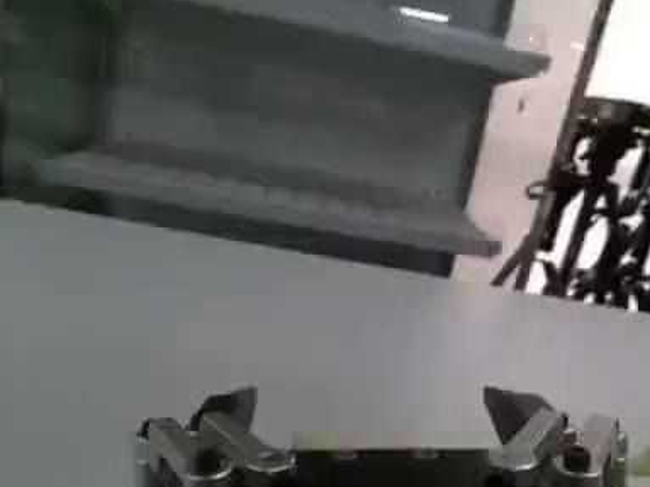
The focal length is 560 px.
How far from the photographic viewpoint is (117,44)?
132.1 cm

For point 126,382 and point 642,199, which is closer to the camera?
point 126,382

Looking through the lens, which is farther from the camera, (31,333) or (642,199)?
(642,199)

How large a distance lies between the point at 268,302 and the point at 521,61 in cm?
81.2

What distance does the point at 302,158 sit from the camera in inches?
55.53

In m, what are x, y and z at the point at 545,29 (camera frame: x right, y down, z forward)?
(0.566, -0.547, 1.429)

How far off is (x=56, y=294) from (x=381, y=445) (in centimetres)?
26.2

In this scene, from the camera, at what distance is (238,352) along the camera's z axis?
1.252ft

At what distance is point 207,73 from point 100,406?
3.827 ft

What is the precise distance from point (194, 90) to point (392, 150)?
50.2cm

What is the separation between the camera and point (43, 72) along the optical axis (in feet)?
3.400

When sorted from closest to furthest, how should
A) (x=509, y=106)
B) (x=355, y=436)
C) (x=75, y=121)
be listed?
(x=355, y=436) → (x=75, y=121) → (x=509, y=106)

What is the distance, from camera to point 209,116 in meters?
1.371

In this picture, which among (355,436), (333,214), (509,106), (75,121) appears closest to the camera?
(355,436)

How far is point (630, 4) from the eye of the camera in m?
1.580

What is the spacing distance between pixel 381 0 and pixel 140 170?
0.712 meters

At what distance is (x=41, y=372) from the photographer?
1.037 feet

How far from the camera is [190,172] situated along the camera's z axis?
1172mm

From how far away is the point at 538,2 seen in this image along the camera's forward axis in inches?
55.68

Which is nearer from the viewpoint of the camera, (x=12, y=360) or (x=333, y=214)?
(x=12, y=360)

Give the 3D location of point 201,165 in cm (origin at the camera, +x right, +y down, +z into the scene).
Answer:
(-27.1, -17.1, 124.8)

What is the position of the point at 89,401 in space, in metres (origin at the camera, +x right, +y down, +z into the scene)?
(-0.126, 0.085, 0.300)

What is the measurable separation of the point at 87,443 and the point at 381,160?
1218 millimetres
